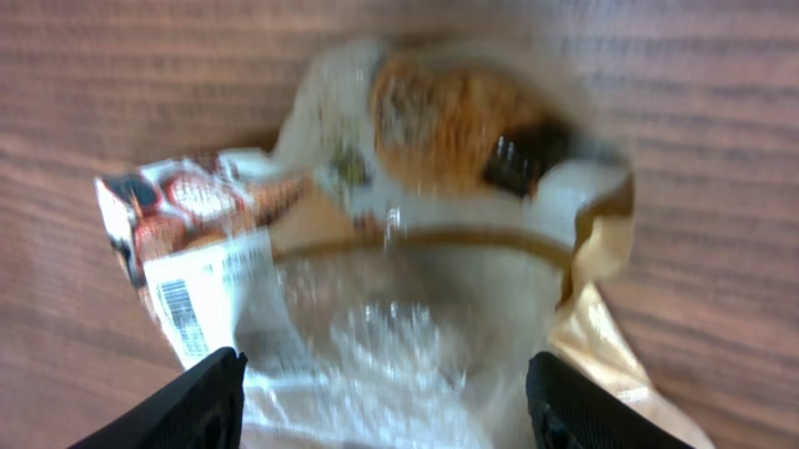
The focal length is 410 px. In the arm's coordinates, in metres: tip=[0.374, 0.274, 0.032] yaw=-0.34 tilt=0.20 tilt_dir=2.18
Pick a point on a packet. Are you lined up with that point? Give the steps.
Packet: at (387, 253)
Going straight down, the gripper lands at: (415, 297)
Error right in the picture: about -0.006 m
Error up in the picture: about 0.020 m
Picture right, in the arm's axes = (cos(yaw), sin(yaw)) = (cos(-0.34), sin(-0.34)) = (0.943, -0.333)
Picture up, in the arm's axes = (-sin(yaw), cos(yaw)) = (0.333, 0.943)
Move = error right * picture right + error up * picture up = -0.006 * (0.943, -0.333) + 0.020 * (0.333, 0.943) = (0.001, 0.021) m
Target = tip + move = (0.374, 0.274) + (0.001, 0.021) = (0.375, 0.295) m
Length of the move = sqrt(0.001^2 + 0.021^2) = 0.021 m
Lined up (within 0.02 m)? 0.021 >= 0.02, so no
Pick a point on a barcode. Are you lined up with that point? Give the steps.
Barcode: at (172, 292)
Going straight down, the gripper lands at: (415, 297)
Error right in the picture: about -0.067 m
Error up in the picture: about 0.007 m
Picture right, in the arm's axes = (cos(yaw), sin(yaw)) = (cos(-0.34), sin(-0.34)) = (0.943, -0.333)
Picture up, in the arm's axes = (-sin(yaw), cos(yaw)) = (0.333, 0.943)
Move = error right * picture right + error up * picture up = -0.067 * (0.943, -0.333) + 0.007 * (0.333, 0.943) = (-0.061, 0.029) m
Target = tip + move = (0.374, 0.274) + (-0.061, 0.029) = (0.313, 0.303) m
Length of the move = sqrt((-0.061)^2 + 0.029^2) = 0.068 m
Lined up (within 0.02 m)? 0.068 >= 0.02, so no
